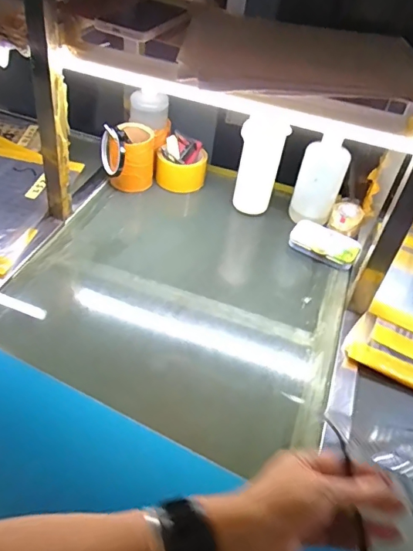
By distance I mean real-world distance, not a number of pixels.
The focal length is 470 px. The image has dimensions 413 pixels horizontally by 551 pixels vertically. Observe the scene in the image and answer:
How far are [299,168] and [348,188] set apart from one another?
109 millimetres

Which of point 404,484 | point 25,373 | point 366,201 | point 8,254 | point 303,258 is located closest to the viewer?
point 404,484

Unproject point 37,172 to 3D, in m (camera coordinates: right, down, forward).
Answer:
(-0.308, -0.188, 0.830)

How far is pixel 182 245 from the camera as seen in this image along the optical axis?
0.800 metres

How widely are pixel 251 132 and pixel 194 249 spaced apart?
216mm

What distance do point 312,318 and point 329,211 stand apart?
22.1cm

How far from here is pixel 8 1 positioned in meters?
0.657

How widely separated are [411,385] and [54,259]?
1.743ft

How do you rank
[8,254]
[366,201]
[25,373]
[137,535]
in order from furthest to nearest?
[366,201] → [8,254] → [25,373] → [137,535]

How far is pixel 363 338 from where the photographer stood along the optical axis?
679 mm

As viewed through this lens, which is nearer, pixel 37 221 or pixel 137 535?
pixel 137 535

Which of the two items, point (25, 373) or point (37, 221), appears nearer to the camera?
point (25, 373)

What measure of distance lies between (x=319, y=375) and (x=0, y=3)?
68.5cm

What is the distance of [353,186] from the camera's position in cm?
88.9

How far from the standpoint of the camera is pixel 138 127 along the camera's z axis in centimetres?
86.0

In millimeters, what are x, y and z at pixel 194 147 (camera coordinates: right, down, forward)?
(-23, -239, 867)

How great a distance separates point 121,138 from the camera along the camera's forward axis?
0.790m

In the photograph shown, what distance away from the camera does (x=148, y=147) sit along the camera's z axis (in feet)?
2.717

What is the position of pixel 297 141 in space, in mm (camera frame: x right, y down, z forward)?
(151, -223, 785)

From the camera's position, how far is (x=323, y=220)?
2.752 ft

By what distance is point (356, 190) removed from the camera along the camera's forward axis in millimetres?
902

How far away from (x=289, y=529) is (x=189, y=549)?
3.02 inches

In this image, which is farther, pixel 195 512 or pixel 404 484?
pixel 404 484
